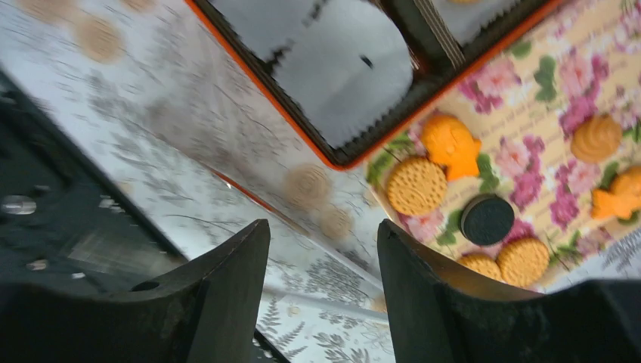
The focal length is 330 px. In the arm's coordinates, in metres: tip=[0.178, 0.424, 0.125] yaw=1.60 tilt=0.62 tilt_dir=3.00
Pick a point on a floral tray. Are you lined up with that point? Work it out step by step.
Floral tray: at (564, 79)
Where the gripper would land if lowered vertically: (305, 170)
Gap right in the picture ≈ 0.210 m
Gap up in the picture ≈ 0.071 m
Picture right, in the arm's axes = (cos(yaw), sin(yaw)) = (cos(1.60), sin(1.60)) = (-0.029, 1.000)
Picture up, in the arm's axes = (-sin(yaw), cos(yaw)) = (-1.000, -0.029)
Move = gap right × picture right + gap up × picture up = 0.210 × (-0.029, 1.000) + 0.071 × (-1.000, -0.029) = (-0.077, 0.208) m
Goal = tip + move = (0.178, 0.424) + (-0.077, 0.208) = (0.101, 0.632) m
Distance to move = √((-0.077)² + 0.208²) = 0.222 m
Lined up (within 0.02 m)? 0.222 ≥ 0.02, so no
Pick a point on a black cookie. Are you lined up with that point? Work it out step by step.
Black cookie: at (488, 212)
Where the gripper would land if lowered vertically: (305, 170)
Gap right in the picture ≈ 0.153 m
Gap up in the picture ≈ -0.036 m
Picture right, in the arm's axes = (cos(yaw), sin(yaw)) = (cos(1.60), sin(1.60)) = (-0.029, 1.000)
Picture up, in the arm's axes = (-sin(yaw), cos(yaw)) = (-1.000, -0.029)
Move = gap right × picture right + gap up × picture up = 0.153 × (-0.029, 1.000) + (-0.036) × (-1.000, -0.029) = (0.032, 0.154) m
Goal = tip + move = (0.178, 0.424) + (0.032, 0.154) = (0.210, 0.578) m
Distance to move = √(0.032² + 0.154²) = 0.157 m
Lined up (within 0.02 m)? 0.157 ≥ 0.02, so no
